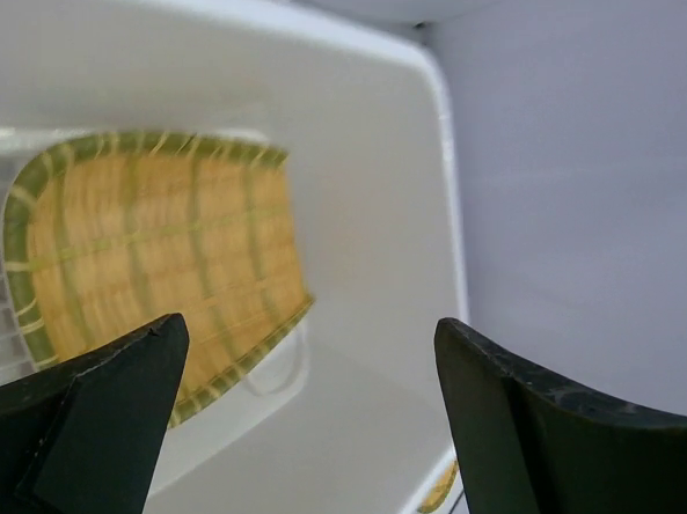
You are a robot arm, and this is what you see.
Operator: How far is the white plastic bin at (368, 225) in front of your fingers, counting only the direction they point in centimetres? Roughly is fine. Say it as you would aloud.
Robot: Seventeen centimetres.
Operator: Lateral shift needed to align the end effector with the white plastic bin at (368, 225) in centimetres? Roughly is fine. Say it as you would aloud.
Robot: Right by four centimetres.
